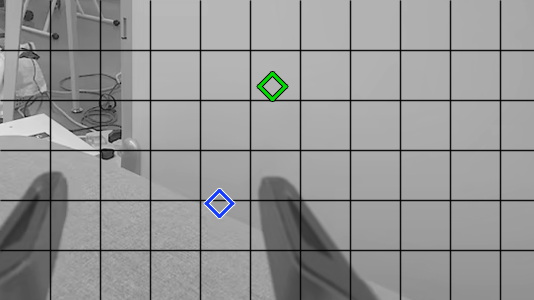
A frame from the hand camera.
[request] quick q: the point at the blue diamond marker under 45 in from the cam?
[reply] Yes
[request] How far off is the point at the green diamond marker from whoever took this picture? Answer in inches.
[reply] Roughly 25.2 in
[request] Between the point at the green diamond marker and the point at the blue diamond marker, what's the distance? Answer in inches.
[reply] Roughly 8.7 in
